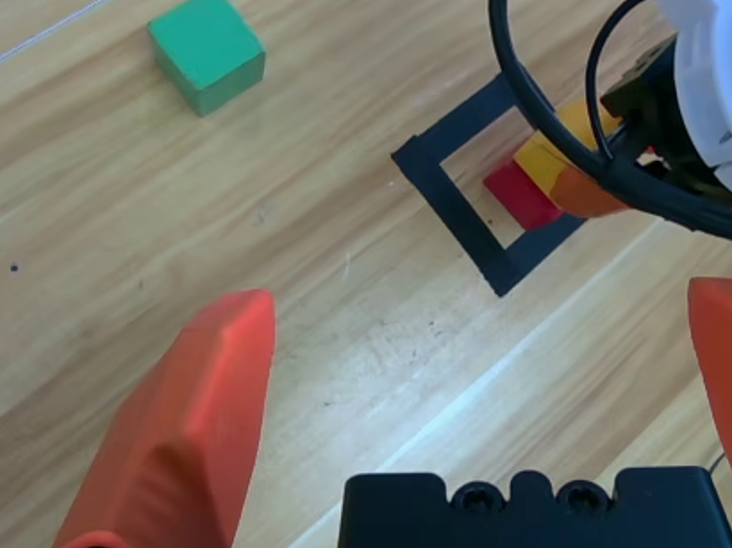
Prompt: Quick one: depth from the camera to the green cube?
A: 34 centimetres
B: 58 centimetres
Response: A: 34 centimetres

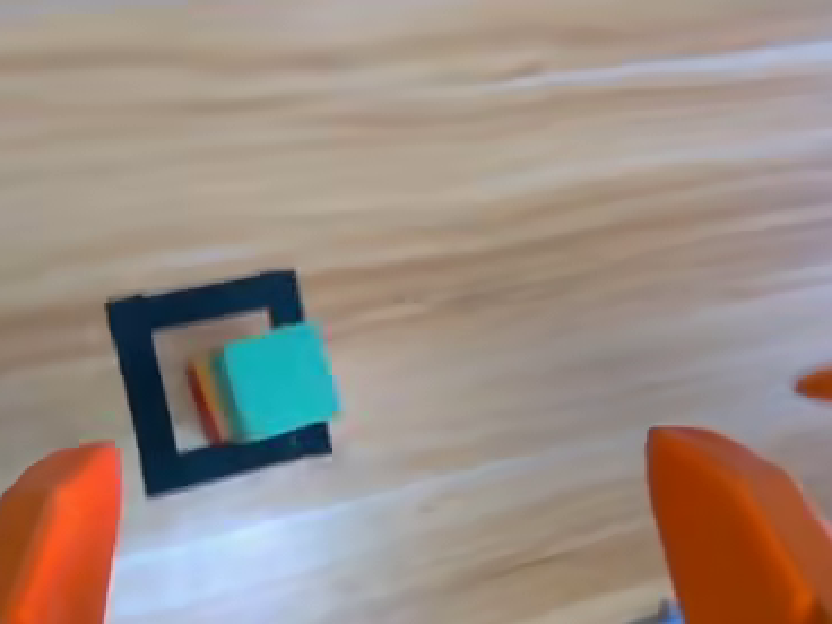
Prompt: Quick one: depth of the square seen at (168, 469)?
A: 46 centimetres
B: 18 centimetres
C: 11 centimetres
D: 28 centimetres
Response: A: 46 centimetres

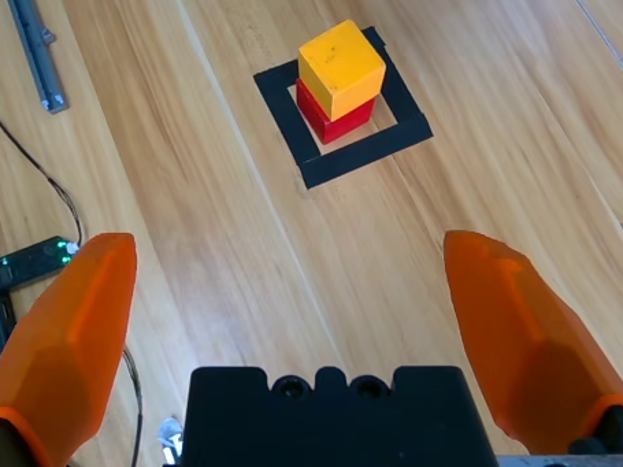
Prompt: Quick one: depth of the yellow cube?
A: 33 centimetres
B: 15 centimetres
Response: A: 33 centimetres

